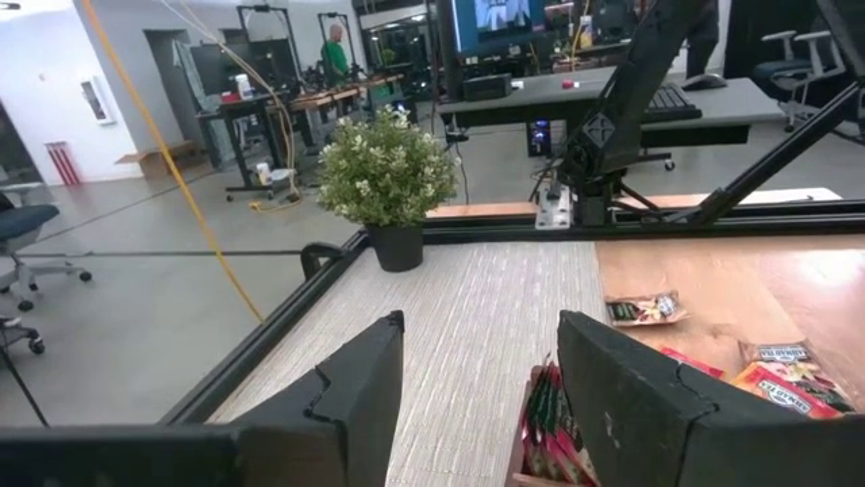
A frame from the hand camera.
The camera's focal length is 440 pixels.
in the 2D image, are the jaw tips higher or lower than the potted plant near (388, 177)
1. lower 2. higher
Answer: 1.
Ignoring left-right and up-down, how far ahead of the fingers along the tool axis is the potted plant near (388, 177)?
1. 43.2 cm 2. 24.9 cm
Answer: 1.
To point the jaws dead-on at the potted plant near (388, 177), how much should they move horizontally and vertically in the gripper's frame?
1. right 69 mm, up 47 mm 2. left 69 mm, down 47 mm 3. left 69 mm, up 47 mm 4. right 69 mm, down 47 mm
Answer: 2.
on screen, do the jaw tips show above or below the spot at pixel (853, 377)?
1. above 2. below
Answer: 1.
